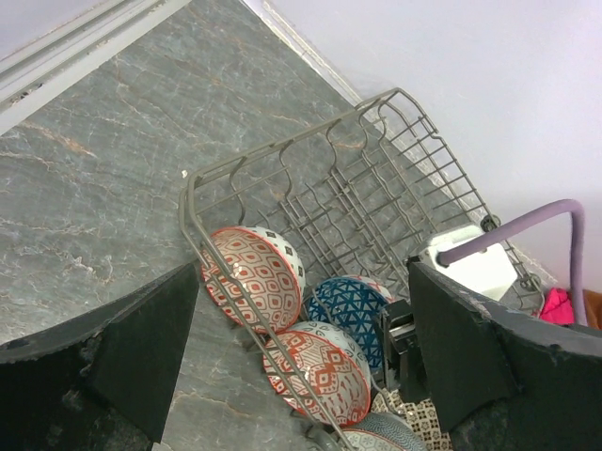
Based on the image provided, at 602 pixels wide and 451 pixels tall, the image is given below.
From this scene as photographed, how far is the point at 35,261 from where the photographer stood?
323 mm

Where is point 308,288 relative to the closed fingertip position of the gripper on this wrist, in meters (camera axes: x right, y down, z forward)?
(0.005, 0.064, 0.326)

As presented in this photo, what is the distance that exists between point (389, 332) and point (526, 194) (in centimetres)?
55.3

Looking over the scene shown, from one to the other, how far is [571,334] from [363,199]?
1.703 ft

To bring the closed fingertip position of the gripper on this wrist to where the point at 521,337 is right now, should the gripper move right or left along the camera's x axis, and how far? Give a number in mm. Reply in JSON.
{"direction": "right", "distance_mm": 43}

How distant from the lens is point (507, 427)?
2.78 inches

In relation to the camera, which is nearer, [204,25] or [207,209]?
[207,209]

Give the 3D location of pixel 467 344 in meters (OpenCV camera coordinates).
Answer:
(0.038, 0.029, 0.087)

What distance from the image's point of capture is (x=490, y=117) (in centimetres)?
59.1

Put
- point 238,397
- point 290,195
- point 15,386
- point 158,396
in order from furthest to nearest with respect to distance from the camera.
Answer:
point 290,195 → point 238,397 → point 158,396 → point 15,386

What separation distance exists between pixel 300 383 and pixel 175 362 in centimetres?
24.7

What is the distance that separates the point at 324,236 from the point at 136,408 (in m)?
0.425

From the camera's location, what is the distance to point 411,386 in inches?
11.01

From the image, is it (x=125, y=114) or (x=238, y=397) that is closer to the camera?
(x=238, y=397)

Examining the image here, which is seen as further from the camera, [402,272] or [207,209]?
[402,272]

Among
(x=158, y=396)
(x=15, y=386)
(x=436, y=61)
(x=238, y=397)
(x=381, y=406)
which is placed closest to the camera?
(x=15, y=386)

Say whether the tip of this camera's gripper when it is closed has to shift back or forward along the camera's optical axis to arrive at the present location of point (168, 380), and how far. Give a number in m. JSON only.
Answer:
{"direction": "back", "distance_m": 0.027}

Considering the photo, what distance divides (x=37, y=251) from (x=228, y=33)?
15.98 inches

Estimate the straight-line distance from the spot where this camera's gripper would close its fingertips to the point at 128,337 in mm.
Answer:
69

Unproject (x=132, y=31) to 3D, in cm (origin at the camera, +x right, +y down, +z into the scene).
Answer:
(-22.5, -25.0, 46.8)

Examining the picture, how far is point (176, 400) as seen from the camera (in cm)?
34.7

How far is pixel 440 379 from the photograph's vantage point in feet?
0.357

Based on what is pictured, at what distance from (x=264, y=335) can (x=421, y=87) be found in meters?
0.466

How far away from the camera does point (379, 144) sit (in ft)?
2.159

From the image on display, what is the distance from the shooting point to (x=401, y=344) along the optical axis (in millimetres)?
258

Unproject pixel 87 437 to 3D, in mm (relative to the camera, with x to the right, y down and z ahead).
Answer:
(-49, 48, 82)

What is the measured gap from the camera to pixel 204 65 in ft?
1.662
